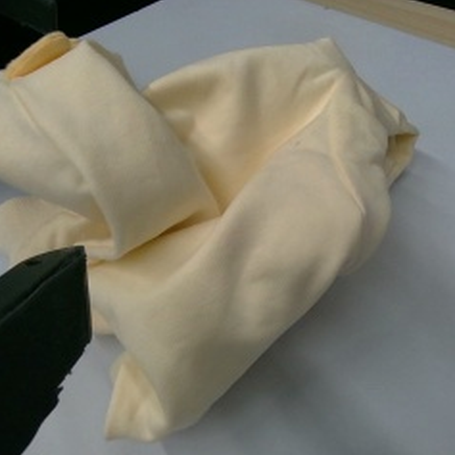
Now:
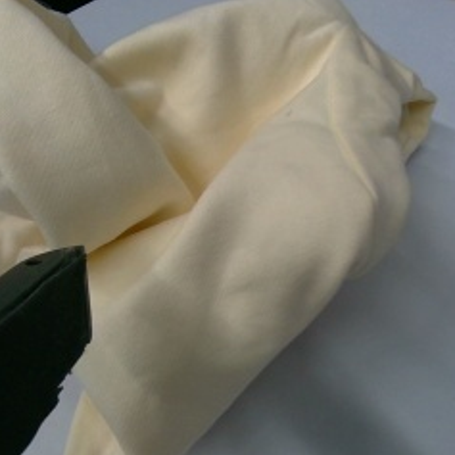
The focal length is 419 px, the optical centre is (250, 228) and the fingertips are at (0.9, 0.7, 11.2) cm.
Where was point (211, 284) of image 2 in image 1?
[236, 273]
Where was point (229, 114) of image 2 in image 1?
[249, 140]
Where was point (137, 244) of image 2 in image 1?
[175, 241]
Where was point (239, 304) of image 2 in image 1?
[256, 290]
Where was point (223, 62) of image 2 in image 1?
[246, 98]
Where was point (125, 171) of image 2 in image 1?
[172, 184]
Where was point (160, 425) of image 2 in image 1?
[190, 382]
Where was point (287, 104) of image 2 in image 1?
[296, 135]
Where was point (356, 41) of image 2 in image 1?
[352, 86]
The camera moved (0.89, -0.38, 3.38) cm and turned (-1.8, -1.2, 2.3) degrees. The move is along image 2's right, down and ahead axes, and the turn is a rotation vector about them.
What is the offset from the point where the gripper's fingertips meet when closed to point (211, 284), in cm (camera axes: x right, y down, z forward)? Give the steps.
In image 1: (236, 273)
Lens distortion: small
With the camera's turn undone = (236, 273) rotated by (1.8, 1.2, -2.3) degrees = (246, 260)
Parallax in x = 246 - 211 = 35 px
Pixels from centre = 246 - 250 = -4 px
Depth = (focal length * move right - pixels from centre * move ahead) / parallax = (419 * 0.89 - (-4) * 3.38) / 35 = (372.91 - (-13.52)) / 35 = 386.43 / 35 = 11.0 cm
Right of the camera = (x - centre x) * depth / focal length = (211 - 250) * 11.0 / 419 = -1.0 cm
Down from the camera = (y - centre y) * depth / focal length = (284 - 228) * 11.0 / 419 = 1.5 cm
Offset = (right, down, depth) - fingertips = (-1.0, 1.5, 11.0) - (0.9, 0.7, 11.2) = (-1.9, 0.8, -0.2) cm
If I closed now, would that point be between the fingertips? yes
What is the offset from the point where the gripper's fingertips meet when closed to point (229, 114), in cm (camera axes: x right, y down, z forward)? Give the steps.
In image 1: (249, 140)
Lens distortion: small
With the camera's turn undone = (249, 140) rotated by (1.8, 1.2, -2.3) degrees = (254, 126)
Parallax in x = 254 - 229 = 25 px
Pixels from centre = 254 - 250 = 4 px
Depth = (focal length * move right - pixels from centre * move ahead) / parallax = (419 * 0.89 - 4 * 3.38) / 25 = (372.91 - 13.52) / 25 = 359.39 / 25 = 14.4 cm
Right of the camera = (x - centre x) * depth / focal length = (229 - 250) * 14.4 / 419 = -0.7 cm
Down from the camera = (y - centre y) * depth / focal length = (114 - 228) * 14.4 / 419 = -3.9 cm
Offset = (right, down, depth) - fingertips = (-0.7, -3.9, 14.4) - (0.9, 0.7, 11.2) = (-1.6, -4.6, 3.2) cm
If I closed now, would that point be between the fingertips? no
